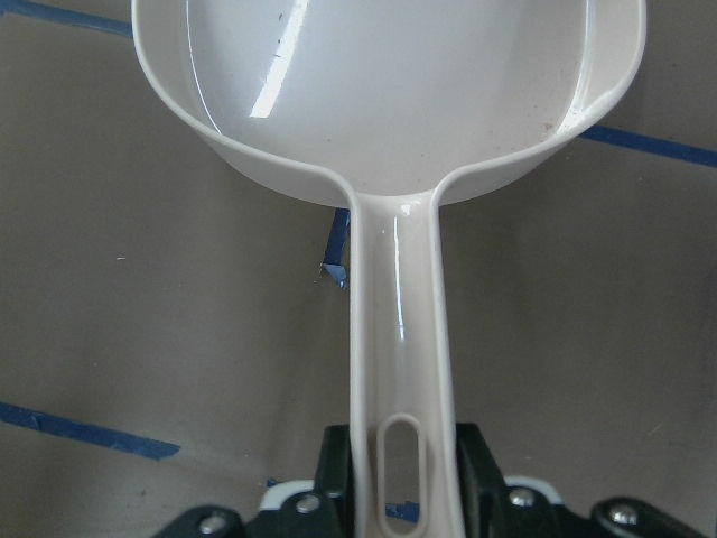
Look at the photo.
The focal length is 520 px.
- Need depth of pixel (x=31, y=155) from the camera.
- 30.0 centimetres
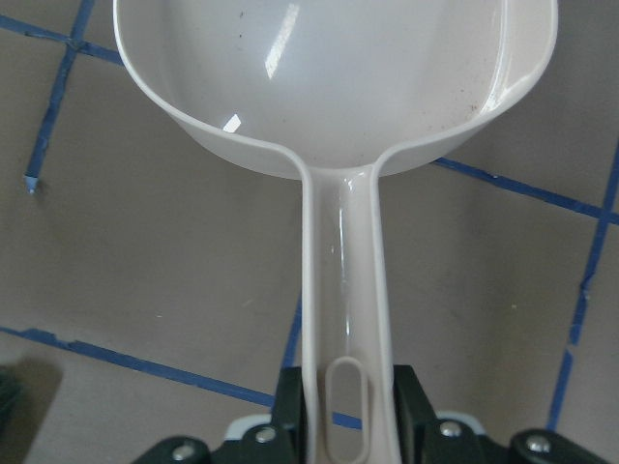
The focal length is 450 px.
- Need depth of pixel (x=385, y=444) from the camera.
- 10.8 centimetres
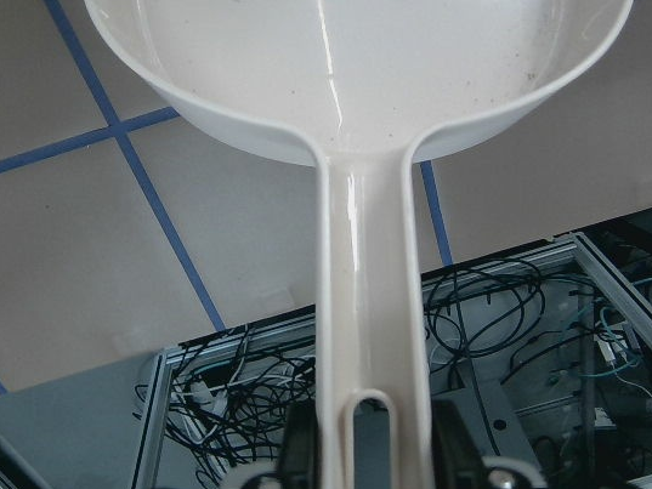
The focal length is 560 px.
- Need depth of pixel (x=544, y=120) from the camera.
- 49.3 centimetres
